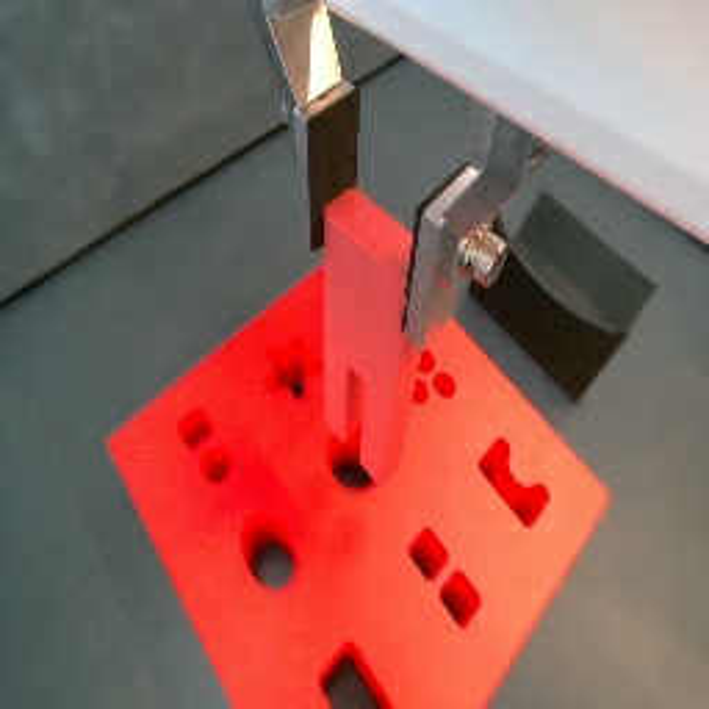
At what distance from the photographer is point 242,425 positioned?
11.00 inches

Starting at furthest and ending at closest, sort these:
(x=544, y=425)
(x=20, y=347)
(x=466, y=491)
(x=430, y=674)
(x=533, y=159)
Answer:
(x=20, y=347) → (x=544, y=425) → (x=466, y=491) → (x=430, y=674) → (x=533, y=159)

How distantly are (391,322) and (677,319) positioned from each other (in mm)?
388

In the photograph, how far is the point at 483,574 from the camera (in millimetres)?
249

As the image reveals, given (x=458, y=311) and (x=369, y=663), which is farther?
(x=458, y=311)

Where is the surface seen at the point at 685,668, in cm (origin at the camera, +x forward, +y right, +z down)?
(27.7, 21.8, 15.0)

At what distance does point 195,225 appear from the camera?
41.9 centimetres

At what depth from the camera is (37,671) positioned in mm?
259

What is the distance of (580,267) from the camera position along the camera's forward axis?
15.79 inches

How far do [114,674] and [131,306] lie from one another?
0.709ft

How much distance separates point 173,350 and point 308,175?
0.263m

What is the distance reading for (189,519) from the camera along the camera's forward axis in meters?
0.252

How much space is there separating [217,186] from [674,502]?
45.2 centimetres

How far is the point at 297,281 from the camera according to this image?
39.5cm

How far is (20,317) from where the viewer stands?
14.32 inches

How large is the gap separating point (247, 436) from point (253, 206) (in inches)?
8.66

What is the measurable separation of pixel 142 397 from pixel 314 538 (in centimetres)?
17.5

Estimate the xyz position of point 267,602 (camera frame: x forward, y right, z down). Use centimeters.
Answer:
(23.6, -4.3, 10.0)

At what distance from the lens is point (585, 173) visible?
0.488 metres

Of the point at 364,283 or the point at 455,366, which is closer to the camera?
the point at 364,283

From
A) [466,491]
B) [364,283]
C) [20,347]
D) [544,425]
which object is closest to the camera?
[364,283]

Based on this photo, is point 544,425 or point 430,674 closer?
point 430,674

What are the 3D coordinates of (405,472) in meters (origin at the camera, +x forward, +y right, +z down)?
(0.272, 0.037, 0.054)
